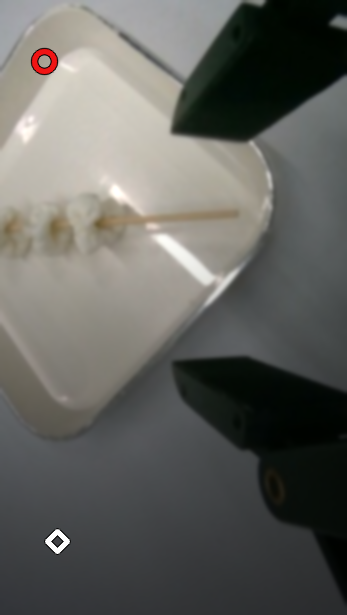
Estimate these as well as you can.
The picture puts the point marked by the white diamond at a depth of 18.4 centimeters.
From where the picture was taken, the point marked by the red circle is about 17.5 centimeters away.
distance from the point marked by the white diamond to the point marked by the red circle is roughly 23.1 centimeters
